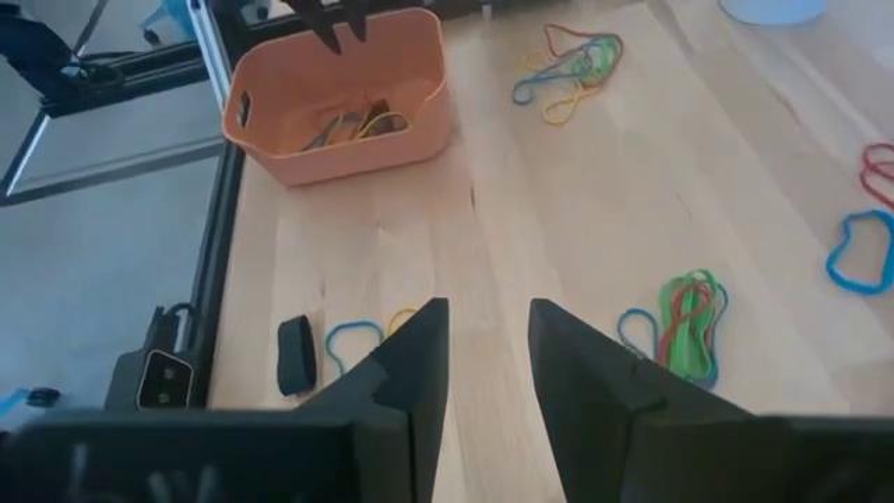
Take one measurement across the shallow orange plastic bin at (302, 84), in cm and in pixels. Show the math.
Actual span ≈ 22.5 cm
Opposite edges: (223, 122), (445, 78)
Apparent span = sqrt((445 - 223)^2 + (122 - 78)^2) = 226 px
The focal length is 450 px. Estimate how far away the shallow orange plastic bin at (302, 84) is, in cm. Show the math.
Distance = focal length * actual span / apparent span = 450 * 22.5 / 226 = 44.8 cm
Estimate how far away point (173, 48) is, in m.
0.610
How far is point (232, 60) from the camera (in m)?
0.552
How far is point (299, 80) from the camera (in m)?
0.484
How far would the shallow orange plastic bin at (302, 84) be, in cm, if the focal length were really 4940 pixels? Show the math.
Distance = focal length * actual span / apparent span = 4940 * 22.5 / 226 = 491.8 cm
